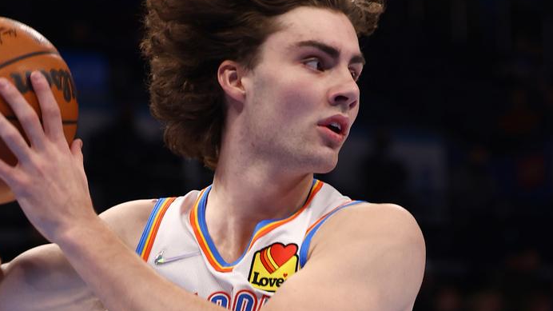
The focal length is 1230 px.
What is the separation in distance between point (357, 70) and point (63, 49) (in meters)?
13.6

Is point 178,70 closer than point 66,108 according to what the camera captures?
No

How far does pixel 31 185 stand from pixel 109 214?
805 mm

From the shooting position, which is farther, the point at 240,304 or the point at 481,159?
the point at 481,159

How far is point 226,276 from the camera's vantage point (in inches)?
129

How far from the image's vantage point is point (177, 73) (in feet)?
12.2

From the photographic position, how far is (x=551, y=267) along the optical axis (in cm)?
1739

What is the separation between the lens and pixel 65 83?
3.05 metres

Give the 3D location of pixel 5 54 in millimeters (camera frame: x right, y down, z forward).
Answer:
(-659, -245, 2973)

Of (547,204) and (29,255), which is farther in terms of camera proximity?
(547,204)

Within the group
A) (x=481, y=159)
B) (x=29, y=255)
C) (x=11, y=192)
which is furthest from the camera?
(x=481, y=159)

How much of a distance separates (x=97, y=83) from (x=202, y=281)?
13.5 m

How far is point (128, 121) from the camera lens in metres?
14.7

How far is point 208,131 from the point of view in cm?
371

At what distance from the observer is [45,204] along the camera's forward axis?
9.11 ft

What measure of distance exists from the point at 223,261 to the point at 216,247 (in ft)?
0.21

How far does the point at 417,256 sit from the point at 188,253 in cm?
63

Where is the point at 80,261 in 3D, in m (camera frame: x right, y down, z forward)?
(-0.45, 0.24, 2.78)

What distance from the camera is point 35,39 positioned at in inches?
121

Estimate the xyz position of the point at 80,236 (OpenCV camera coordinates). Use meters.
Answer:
(-0.45, 0.18, 2.78)

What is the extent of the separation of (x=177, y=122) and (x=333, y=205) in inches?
24.6

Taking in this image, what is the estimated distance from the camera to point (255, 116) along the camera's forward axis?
11.1ft

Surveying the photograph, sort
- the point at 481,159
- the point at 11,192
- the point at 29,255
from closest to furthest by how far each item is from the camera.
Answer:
the point at 11,192 < the point at 29,255 < the point at 481,159
